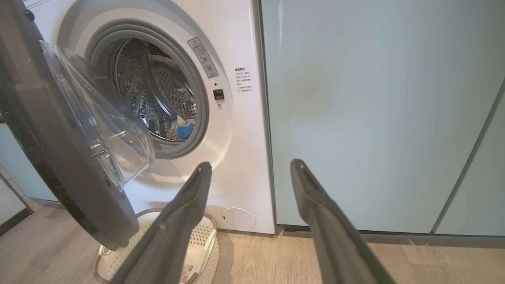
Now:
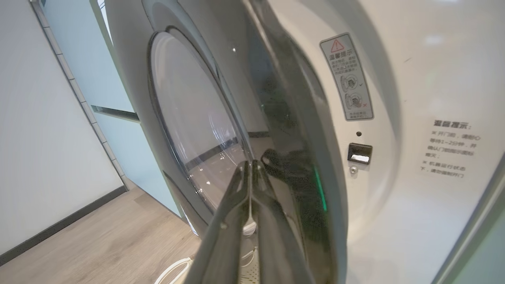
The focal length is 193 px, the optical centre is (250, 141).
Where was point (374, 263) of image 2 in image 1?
[242, 153]
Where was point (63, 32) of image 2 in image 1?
out of view
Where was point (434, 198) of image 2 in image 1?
[247, 103]
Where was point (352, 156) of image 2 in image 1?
[217, 97]
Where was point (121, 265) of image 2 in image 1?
[51, 270]
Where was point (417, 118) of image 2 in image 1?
[229, 69]
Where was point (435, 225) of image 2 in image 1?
[252, 117]
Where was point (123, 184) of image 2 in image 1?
[25, 206]
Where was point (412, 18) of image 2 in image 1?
[215, 31]
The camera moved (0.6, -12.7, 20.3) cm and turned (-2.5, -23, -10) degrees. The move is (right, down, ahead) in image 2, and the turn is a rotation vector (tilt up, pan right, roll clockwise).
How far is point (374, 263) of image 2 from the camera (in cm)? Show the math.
Match in image 1: (242, 153)
Lens distortion: too large to triangulate
Estimated depth ~ 22.8 cm
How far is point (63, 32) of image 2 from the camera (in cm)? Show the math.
Match in image 1: out of view, so can't triangulate
Estimated depth ~ 59.7 cm
